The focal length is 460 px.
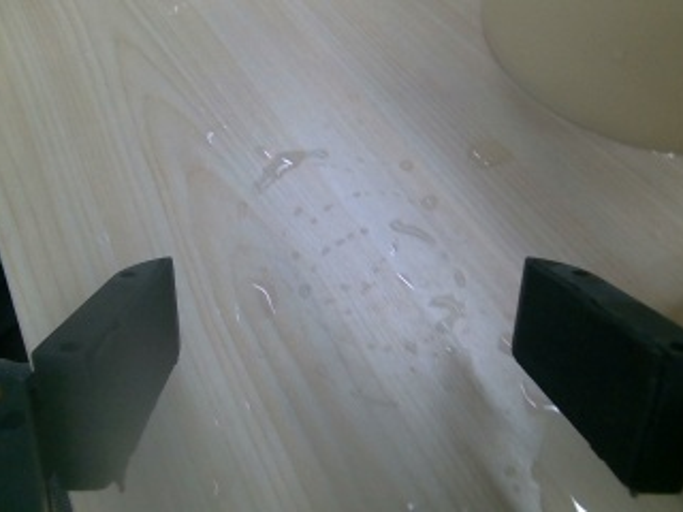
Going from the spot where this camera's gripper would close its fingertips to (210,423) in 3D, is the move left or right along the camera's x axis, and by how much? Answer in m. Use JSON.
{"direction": "left", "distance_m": 0.035}

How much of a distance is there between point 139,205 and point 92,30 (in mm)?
101

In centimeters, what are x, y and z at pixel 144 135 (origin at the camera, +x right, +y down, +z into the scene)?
(-7.4, -4.5, 16.8)

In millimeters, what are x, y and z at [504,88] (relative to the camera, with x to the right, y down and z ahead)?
(59, -61, 173)

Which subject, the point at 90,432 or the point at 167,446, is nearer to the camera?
the point at 90,432

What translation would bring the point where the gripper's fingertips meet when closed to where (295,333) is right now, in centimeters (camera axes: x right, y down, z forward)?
(-1.3, 1.4, 2.1)

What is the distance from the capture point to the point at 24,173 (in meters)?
0.161

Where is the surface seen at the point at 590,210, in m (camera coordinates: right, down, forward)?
(0.077, -0.014, 0.150)

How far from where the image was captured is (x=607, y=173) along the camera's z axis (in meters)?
0.156

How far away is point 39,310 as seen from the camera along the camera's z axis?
5.43 inches

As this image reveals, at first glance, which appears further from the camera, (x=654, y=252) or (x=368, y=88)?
(x=368, y=88)

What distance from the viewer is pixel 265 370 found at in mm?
129

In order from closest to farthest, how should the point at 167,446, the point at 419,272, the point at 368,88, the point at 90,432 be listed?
1. the point at 90,432
2. the point at 167,446
3. the point at 419,272
4. the point at 368,88

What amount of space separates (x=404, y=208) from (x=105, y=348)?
10.7cm

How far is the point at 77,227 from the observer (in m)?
0.151

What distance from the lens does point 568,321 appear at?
0.072 meters

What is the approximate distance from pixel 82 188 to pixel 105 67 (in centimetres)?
6.1

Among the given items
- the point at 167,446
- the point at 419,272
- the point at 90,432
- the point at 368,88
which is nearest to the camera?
the point at 90,432

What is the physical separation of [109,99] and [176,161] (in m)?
0.045

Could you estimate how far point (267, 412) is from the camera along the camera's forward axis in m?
0.124

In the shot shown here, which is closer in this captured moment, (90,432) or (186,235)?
(90,432)

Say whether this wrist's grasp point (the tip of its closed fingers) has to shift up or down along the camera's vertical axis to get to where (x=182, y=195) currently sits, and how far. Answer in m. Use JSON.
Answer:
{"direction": "up", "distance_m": 0.030}

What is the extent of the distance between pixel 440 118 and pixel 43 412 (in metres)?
0.149

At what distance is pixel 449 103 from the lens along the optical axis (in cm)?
17.1

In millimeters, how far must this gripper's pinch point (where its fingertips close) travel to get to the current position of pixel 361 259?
33

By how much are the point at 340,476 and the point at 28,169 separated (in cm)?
15.2

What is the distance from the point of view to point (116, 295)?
0.080 m
